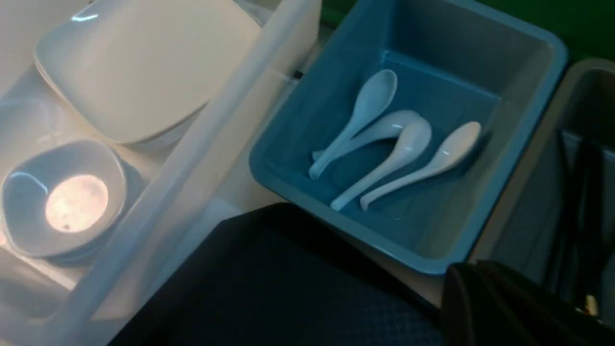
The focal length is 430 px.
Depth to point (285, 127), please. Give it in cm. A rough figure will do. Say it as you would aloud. forty-six centimetres
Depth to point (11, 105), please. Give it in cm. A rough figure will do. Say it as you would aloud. fifty-nine centimetres
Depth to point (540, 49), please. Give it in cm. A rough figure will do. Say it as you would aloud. forty-seven centimetres
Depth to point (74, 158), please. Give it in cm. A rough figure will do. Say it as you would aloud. forty-nine centimetres
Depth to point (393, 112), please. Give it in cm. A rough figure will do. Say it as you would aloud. fifty-four centimetres
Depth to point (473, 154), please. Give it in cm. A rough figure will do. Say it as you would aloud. fifty-two centimetres
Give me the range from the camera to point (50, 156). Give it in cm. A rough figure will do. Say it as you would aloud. forty-eight centimetres
